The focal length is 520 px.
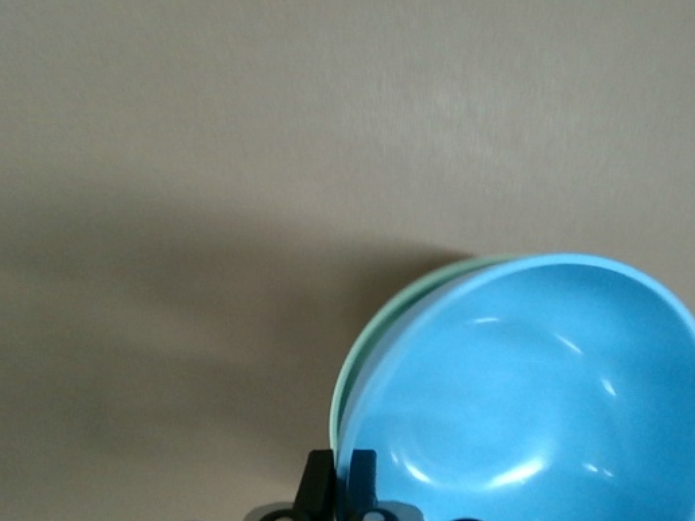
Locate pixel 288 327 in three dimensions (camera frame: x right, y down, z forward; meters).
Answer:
(-0.027, 0.032, 0.247)

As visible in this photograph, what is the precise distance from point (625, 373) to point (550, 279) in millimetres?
51

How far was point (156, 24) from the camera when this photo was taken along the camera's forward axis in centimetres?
22.3

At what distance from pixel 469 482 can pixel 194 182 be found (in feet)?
0.556

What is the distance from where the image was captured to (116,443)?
0.255 m

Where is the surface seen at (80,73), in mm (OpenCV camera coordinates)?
(-111, -78, 226)

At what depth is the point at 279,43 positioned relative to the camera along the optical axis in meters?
0.225

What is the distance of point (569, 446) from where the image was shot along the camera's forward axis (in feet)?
0.631

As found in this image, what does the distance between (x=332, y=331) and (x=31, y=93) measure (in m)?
0.163

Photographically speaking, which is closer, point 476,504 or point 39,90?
point 476,504

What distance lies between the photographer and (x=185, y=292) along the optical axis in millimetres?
243

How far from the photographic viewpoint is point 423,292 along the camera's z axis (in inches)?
8.37

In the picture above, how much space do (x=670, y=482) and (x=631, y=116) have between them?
156mm

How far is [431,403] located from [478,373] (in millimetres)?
21

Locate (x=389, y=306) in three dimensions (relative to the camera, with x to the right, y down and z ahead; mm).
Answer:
(17, 19, 211)

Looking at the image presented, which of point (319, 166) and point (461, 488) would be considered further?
point (319, 166)

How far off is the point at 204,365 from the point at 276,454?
0.058m

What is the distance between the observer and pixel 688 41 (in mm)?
227

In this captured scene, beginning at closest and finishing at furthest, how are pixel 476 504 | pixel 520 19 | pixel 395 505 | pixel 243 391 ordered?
pixel 395 505 < pixel 476 504 < pixel 520 19 < pixel 243 391

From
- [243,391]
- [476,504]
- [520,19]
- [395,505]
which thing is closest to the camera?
[395,505]

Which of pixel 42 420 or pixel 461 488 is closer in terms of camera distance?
pixel 461 488

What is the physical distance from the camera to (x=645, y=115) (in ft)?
0.760

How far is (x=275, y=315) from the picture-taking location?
0.805 ft
